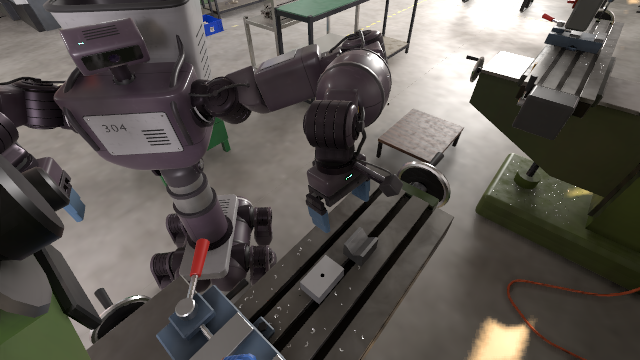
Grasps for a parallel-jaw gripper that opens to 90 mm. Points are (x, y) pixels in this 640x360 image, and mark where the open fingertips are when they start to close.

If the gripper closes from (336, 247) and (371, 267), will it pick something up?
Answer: Yes

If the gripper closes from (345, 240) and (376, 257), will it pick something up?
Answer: Yes

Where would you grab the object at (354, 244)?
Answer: [[343, 242], [378, 254]]

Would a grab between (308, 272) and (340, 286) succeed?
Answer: Yes

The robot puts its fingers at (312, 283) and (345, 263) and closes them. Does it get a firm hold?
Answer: No

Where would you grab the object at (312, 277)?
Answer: [[312, 265], [332, 297]]

